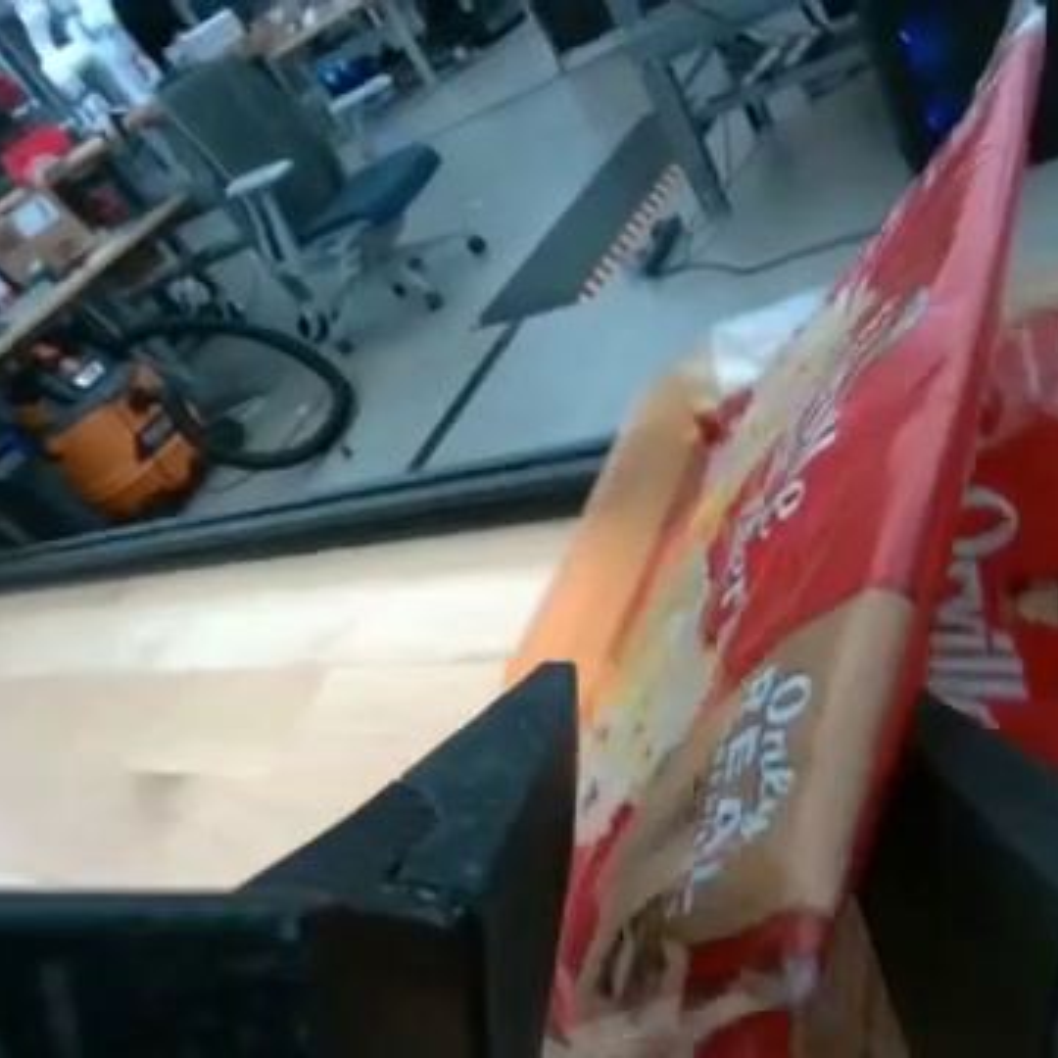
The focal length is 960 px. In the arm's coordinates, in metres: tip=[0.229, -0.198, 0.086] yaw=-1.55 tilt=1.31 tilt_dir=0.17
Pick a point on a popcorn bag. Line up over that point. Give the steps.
Popcorn bag: at (803, 662)
Spot straight below the gripper: (944, 1047)
Error right in the image ≈ 0.017 m, after correcting for the viewing angle (in raw pixels, the point is left of the landing spot)
Error up in the image ≈ -0.014 m, after correcting for the viewing angle (in raw pixels, the point is above the landing spot)
Image right, in the arm's axes = (cos(yaw), sin(yaw)) = (cos(-1.55), sin(-1.55)) = (0.021, -1.000)
Image up, in the arm's axes = (-sin(yaw), cos(yaw)) = (1.000, 0.021)
Move = error right * image right + error up * image up = 0.017 * (0.021, -1.000) + (-0.014) * (1.000, 0.021) = (-0.014, -0.017) m
Target = tip + move = (0.229, -0.198) + (-0.014, -0.017) = (0.215, -0.215) m
Length of the move = sqrt((-0.014)^2 + (-0.017)^2) = 0.022 m
Already lined up (within 0.02 m)? 0.022 >= 0.02, so no
